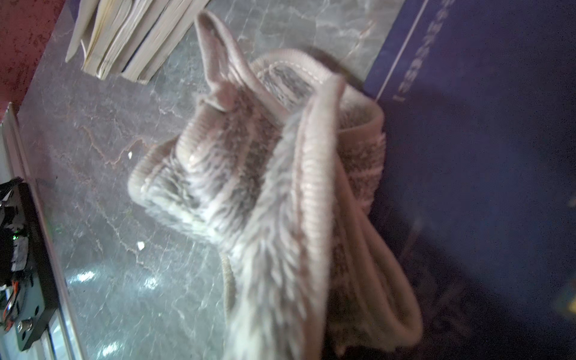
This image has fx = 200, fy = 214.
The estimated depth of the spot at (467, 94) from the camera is 77 mm.
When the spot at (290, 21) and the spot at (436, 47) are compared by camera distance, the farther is the spot at (290, 21).
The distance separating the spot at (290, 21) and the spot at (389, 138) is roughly 99 mm.
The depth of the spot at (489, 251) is 70 mm.
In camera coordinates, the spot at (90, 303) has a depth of 193 mm.
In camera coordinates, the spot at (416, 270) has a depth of 80 mm.
